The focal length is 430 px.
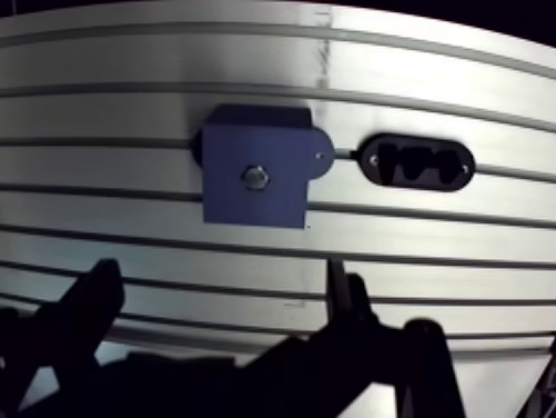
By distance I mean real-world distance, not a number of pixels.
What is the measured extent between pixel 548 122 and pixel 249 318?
0.359m

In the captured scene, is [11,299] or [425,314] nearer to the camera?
[425,314]

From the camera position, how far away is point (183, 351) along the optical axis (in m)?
0.446

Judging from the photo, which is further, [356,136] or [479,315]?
[479,315]

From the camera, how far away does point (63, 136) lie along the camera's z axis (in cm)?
36.2

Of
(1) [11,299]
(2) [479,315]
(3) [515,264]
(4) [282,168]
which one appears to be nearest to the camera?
(4) [282,168]

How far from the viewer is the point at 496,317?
16.74 inches

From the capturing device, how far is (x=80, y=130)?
0.355m

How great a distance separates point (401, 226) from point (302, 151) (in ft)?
0.486

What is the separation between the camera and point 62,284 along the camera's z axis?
17.08 inches

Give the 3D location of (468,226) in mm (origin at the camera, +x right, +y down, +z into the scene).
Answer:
(182, 16, 378)

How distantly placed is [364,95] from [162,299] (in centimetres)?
28.7

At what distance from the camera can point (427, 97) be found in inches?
12.89

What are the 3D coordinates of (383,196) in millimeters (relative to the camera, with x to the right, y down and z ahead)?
(93, -12, 369)

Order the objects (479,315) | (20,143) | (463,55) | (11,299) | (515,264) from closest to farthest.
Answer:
(463,55) < (20,143) < (515,264) < (479,315) < (11,299)

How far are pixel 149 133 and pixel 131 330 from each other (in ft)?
0.774

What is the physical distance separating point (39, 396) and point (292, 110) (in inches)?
21.42

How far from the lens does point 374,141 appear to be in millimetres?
341

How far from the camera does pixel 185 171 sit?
36.9 centimetres

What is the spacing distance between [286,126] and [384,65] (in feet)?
0.346

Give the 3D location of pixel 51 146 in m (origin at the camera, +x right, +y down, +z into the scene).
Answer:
(-0.218, -0.061, 0.365)

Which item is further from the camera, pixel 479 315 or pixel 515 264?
pixel 479 315

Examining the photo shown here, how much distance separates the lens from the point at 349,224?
1.256 feet
